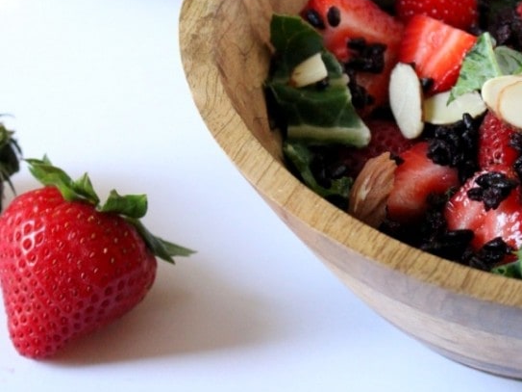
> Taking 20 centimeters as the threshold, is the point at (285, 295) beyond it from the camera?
Yes
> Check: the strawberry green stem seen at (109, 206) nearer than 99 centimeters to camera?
Yes
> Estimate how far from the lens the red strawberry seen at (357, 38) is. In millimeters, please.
That's 457 millimeters.
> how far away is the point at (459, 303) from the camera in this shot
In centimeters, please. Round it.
I'd say 37 centimeters.
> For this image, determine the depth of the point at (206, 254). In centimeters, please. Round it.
Somewhere near 45 centimeters.
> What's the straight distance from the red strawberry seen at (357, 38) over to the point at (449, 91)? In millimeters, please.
About 25 millimeters, straight-line.
